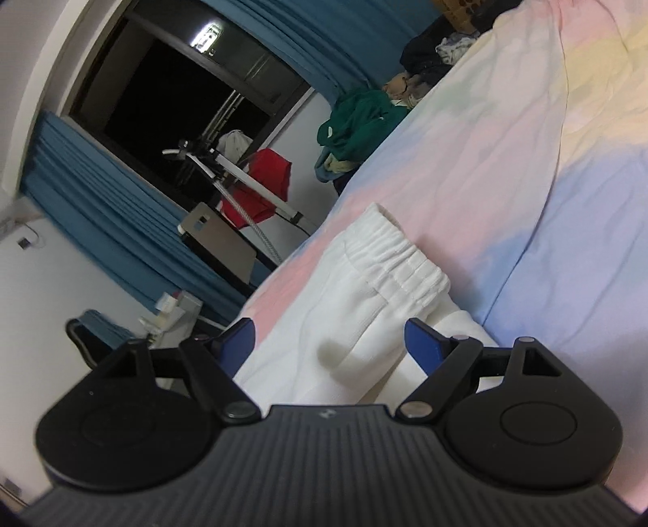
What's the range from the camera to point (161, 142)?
That's 169.8 centimeters.

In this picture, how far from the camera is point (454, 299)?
I'd estimate 24.9 centimeters.

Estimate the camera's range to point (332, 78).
The camera is 137.7 centimeters from point (332, 78).

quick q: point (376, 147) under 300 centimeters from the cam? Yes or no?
Yes

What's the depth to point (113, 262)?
Somewhere near 175.2 centimeters.

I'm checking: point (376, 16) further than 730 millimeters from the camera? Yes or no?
Yes

